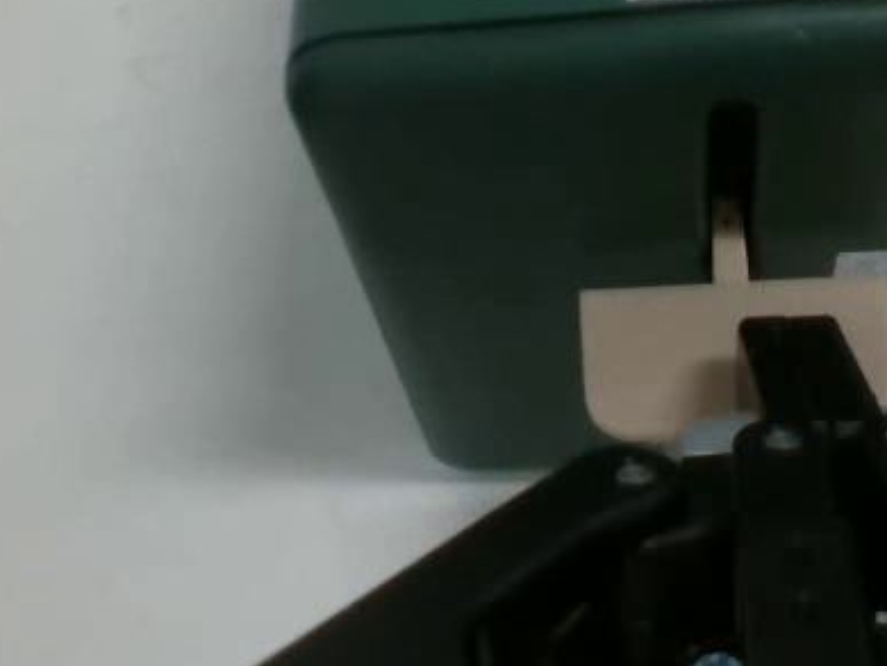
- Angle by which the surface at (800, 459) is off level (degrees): 46
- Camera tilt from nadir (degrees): 28
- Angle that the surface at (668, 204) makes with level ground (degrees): 88
